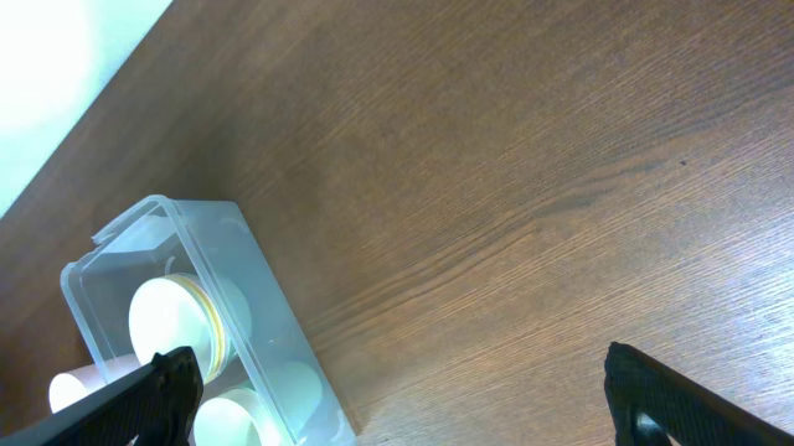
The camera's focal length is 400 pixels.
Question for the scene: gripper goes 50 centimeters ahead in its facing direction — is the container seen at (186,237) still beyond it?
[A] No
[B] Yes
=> A
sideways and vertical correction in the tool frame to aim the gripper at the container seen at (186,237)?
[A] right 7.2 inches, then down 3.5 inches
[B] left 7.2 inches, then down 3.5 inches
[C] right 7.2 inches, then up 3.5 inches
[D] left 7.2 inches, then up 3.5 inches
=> B
